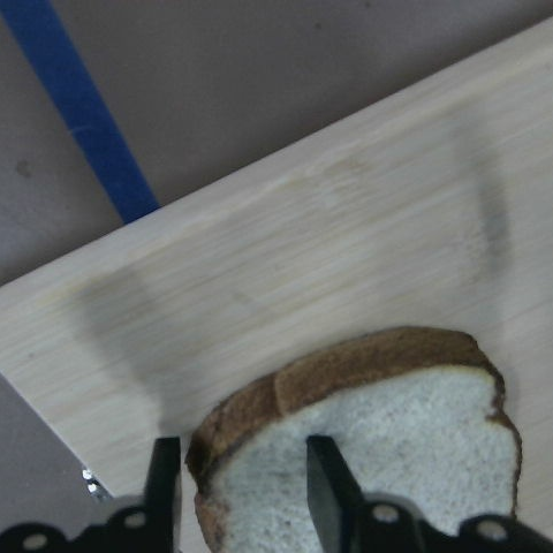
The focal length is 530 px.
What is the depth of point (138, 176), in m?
0.13
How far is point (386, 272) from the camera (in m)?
0.14
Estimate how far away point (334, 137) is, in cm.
12.6
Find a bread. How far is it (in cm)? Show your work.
Location: (407, 400)
Endpoints: (194, 476), (505, 414)
Span in the image = sqrt((505 - 194)^2 + (476 - 414)^2) = 317 px
Physical span: about 9.2 cm
Depth = focal length * physical span / span in the image = 530 * 9.2 / 317 = 15.4 cm
